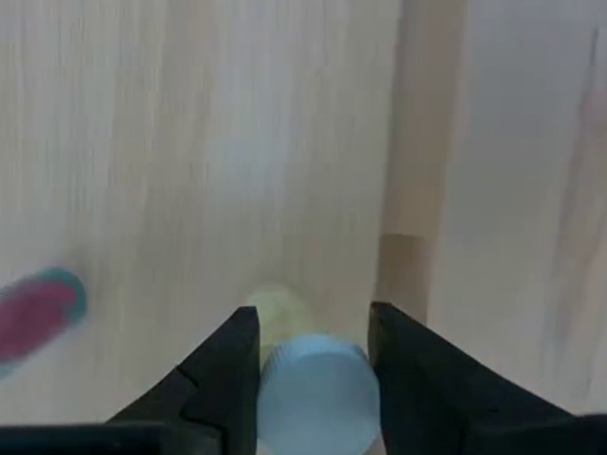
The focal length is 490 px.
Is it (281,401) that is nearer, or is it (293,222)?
(281,401)

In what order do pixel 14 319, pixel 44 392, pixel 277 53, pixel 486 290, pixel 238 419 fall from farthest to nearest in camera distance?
1. pixel 486 290
2. pixel 44 392
3. pixel 277 53
4. pixel 14 319
5. pixel 238 419

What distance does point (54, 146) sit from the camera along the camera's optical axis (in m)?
0.153

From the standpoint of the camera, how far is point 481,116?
187mm

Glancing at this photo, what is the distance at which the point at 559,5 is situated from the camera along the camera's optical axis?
18.0 centimetres

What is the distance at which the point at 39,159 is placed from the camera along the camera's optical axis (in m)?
0.154

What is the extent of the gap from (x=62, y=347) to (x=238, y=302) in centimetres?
6.7

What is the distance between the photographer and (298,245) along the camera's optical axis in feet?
0.502

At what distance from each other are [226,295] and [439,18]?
0.410 ft

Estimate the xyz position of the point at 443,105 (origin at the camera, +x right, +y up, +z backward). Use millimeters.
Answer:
(52, 45, -187)

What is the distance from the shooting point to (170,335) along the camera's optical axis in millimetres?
161

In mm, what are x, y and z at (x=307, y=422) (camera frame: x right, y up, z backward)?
(1, -36, -89)

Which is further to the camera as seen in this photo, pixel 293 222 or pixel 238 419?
pixel 293 222

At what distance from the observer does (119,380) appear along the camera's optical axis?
16.5 cm

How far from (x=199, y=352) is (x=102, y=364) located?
10.5 cm

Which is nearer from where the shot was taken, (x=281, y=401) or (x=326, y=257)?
(x=281, y=401)

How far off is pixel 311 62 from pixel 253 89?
19 mm

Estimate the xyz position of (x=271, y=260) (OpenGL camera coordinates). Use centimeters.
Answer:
(-1.1, -1.1, -15.4)

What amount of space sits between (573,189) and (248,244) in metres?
0.124

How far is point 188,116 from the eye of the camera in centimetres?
14.9

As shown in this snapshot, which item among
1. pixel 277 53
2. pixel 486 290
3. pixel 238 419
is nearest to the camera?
pixel 238 419

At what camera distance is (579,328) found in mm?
197
